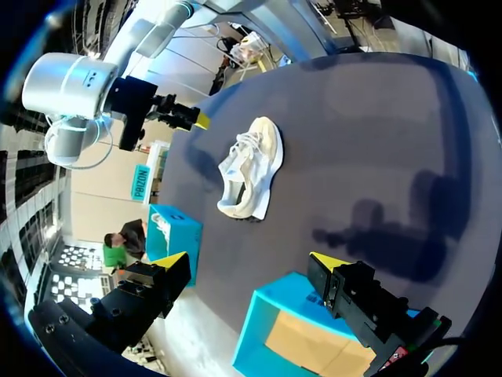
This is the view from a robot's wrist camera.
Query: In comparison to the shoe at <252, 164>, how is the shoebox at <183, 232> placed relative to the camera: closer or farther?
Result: farther
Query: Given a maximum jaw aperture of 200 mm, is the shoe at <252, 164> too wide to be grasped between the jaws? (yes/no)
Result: no
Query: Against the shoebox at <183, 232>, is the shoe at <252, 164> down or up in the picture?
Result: up
